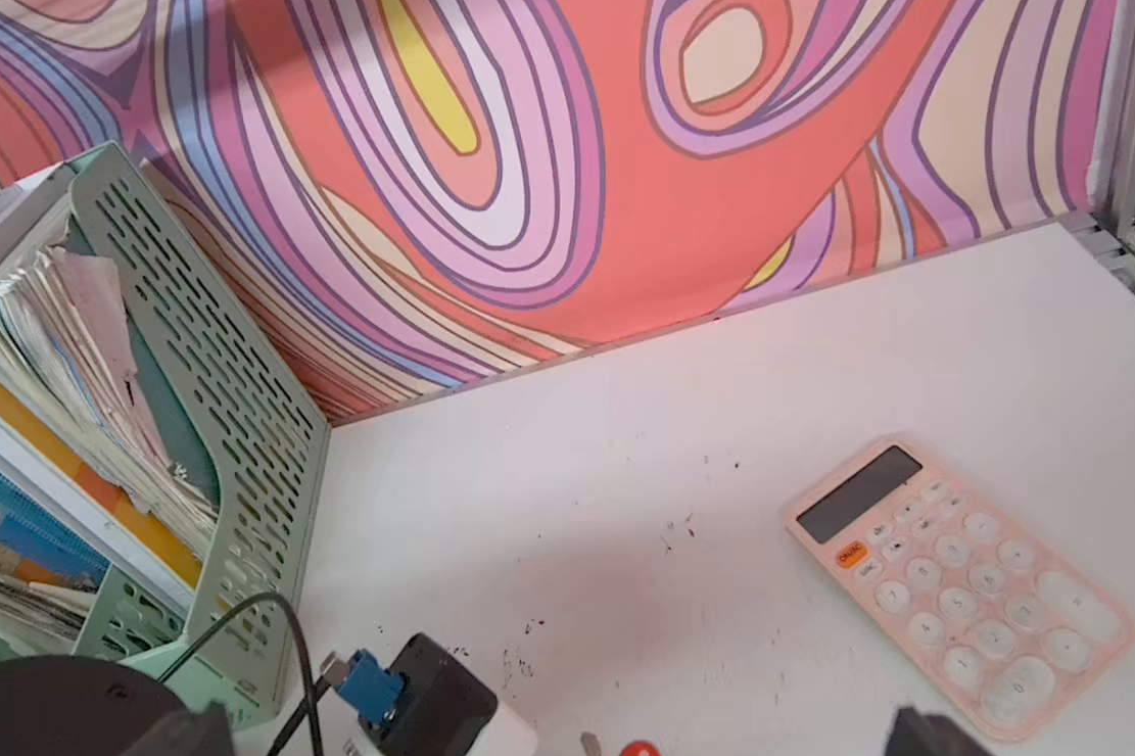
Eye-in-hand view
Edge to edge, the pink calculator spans 92 millimeters.
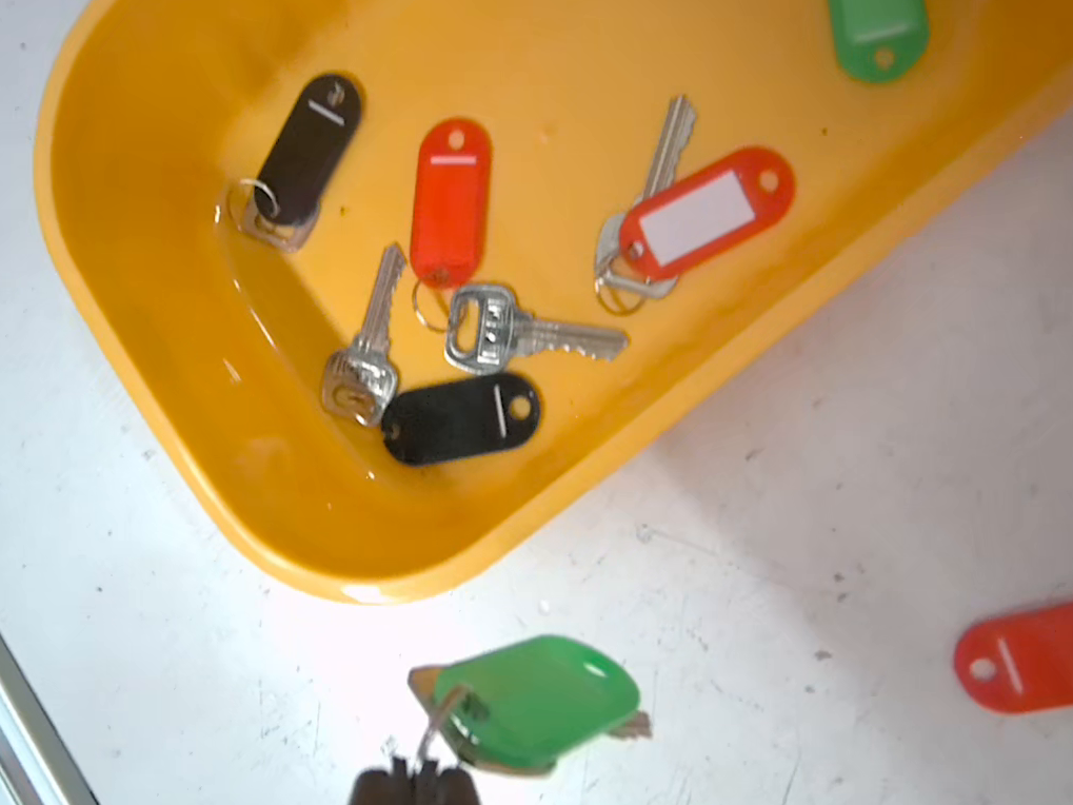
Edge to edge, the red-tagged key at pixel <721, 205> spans 22 millimeters.
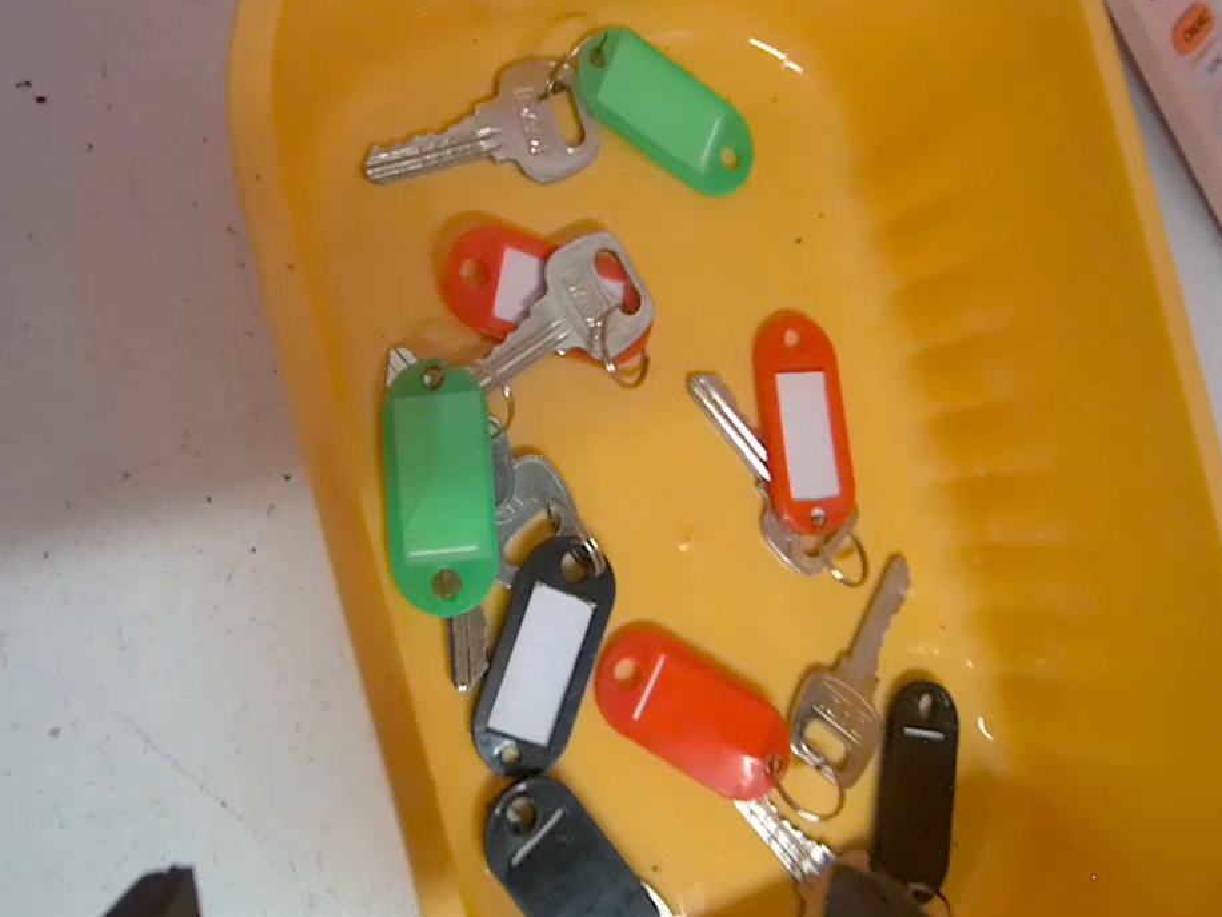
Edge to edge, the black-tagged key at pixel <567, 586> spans 22 millimeters.
